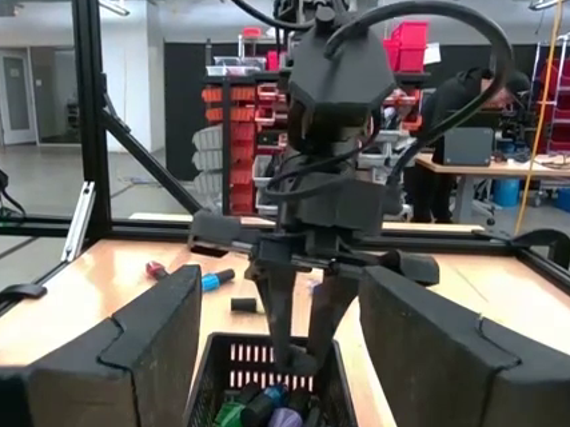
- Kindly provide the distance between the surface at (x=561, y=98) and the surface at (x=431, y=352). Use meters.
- 4.364 meters
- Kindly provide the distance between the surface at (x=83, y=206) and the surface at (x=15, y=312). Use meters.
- 0.264 meters
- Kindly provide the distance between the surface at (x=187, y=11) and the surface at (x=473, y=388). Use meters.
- 5.367 meters
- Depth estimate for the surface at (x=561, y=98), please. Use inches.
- 146.9 inches
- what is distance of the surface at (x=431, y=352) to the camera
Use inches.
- 3.0 inches
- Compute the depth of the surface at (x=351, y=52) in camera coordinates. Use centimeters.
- 27.5 centimeters
